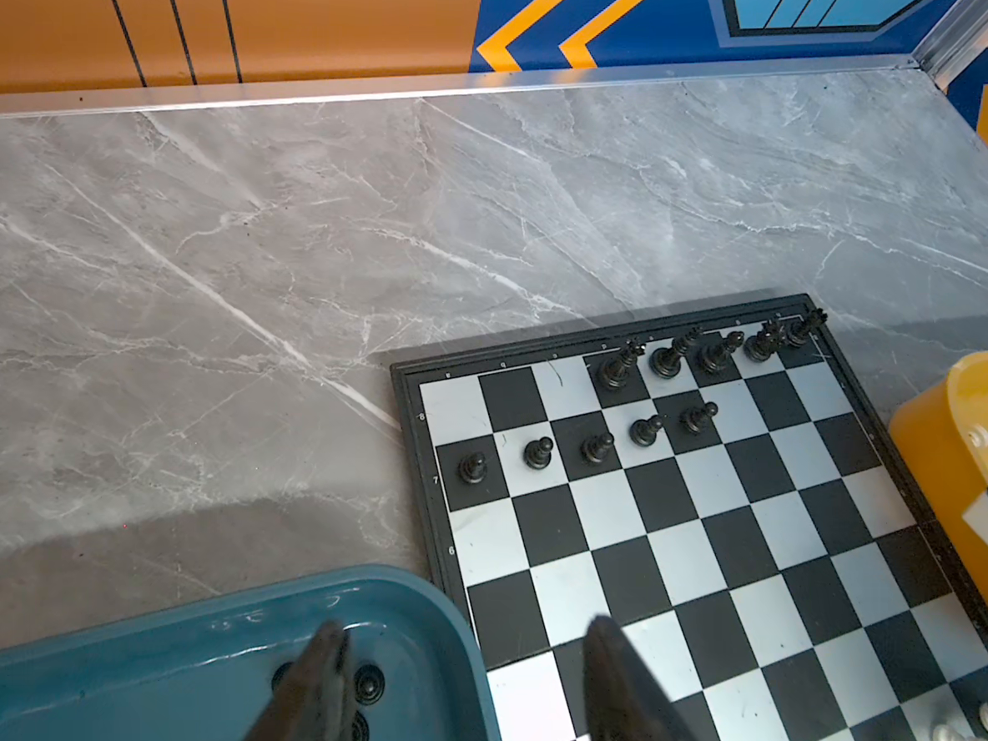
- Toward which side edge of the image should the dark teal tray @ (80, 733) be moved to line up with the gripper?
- right
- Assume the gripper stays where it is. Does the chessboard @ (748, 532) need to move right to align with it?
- no
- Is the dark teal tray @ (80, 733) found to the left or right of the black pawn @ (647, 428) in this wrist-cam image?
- left
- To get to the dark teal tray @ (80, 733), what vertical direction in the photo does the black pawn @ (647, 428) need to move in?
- down
